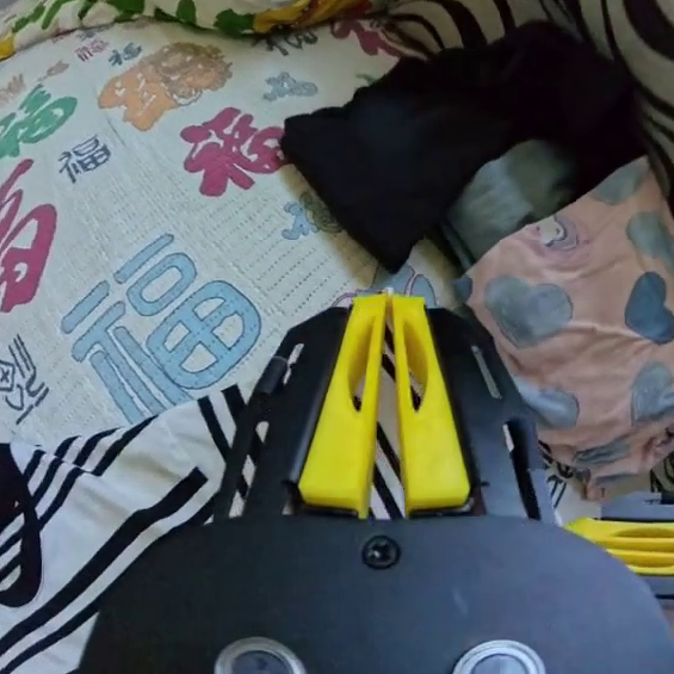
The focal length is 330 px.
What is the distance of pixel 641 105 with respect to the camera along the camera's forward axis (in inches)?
6.72

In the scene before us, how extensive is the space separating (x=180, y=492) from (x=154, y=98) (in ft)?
1.37

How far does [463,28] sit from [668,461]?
0.65 m

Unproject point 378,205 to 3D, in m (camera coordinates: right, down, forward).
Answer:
(0.033, -0.106, 0.258)

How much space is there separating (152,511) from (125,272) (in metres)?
0.18

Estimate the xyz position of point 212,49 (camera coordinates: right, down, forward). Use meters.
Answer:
(-0.195, -0.390, 0.348)

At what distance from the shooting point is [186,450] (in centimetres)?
22.8

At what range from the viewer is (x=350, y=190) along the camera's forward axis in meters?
0.27

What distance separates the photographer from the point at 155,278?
0.842ft

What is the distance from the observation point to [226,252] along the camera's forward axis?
27.1 cm

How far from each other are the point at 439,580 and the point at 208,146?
37.6cm

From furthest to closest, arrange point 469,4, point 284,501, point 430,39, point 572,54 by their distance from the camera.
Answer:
point 430,39 > point 469,4 > point 572,54 > point 284,501

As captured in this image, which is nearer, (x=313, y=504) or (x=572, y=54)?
(x=313, y=504)

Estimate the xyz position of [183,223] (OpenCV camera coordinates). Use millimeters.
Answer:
(-139, -95, 273)

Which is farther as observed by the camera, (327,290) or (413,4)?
(413,4)

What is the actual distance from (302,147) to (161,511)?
0.32 metres

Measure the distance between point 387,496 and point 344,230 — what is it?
220 mm

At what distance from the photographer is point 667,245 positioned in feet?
0.60

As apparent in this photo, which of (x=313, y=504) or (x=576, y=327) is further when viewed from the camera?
(x=576, y=327)

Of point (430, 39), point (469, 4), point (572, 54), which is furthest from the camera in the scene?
point (430, 39)

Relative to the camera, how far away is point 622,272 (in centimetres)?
19.9

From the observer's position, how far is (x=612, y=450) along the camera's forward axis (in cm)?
22.4

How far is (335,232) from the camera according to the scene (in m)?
0.29
